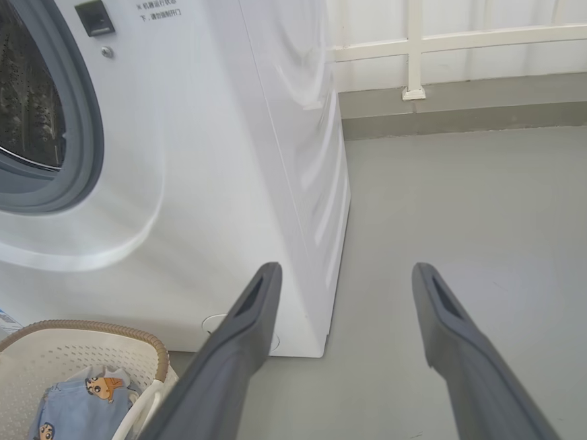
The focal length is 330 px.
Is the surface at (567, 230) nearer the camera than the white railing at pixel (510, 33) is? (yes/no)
yes
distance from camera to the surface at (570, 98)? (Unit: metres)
0.765 m
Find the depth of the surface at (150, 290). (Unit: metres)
0.418 m
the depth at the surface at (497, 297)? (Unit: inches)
18.5 in
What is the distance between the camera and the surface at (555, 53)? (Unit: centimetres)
86.2 cm
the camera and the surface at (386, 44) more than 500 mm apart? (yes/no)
yes
